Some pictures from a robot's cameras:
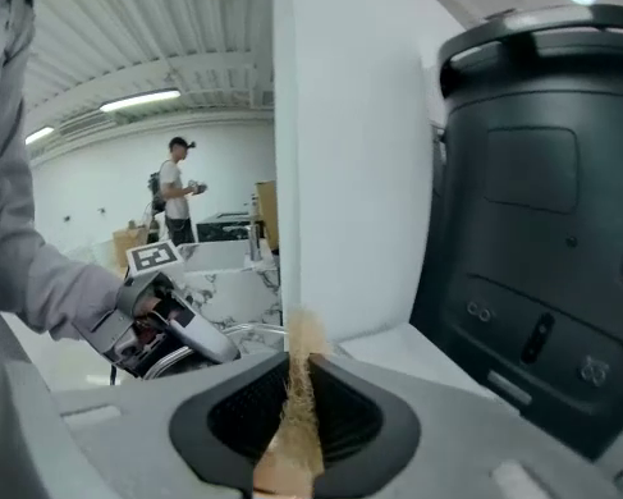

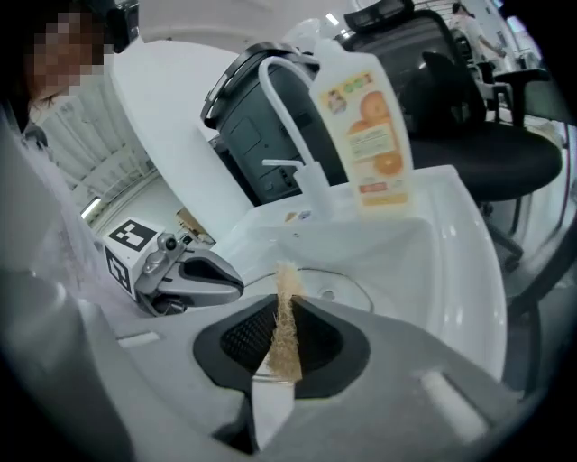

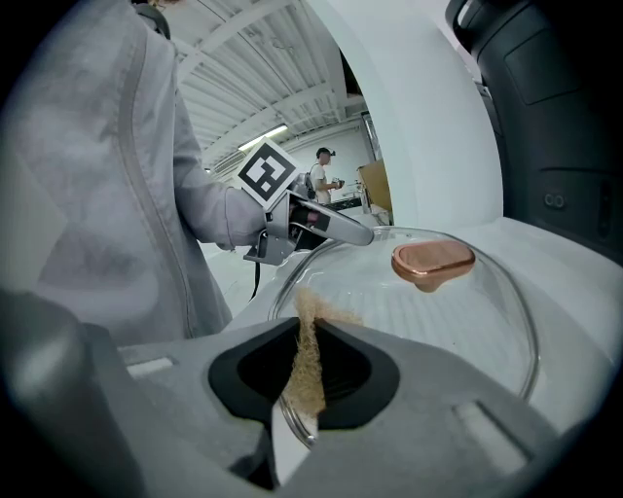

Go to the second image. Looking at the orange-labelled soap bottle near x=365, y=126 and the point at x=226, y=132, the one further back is the point at x=226, y=132.
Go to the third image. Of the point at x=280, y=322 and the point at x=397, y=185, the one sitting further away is the point at x=397, y=185.
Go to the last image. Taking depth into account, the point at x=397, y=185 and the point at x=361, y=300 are 33.6 cm apart.
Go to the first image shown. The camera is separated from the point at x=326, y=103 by 22.6 cm.
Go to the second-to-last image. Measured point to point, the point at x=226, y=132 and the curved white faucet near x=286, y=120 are 52.6 cm apart.
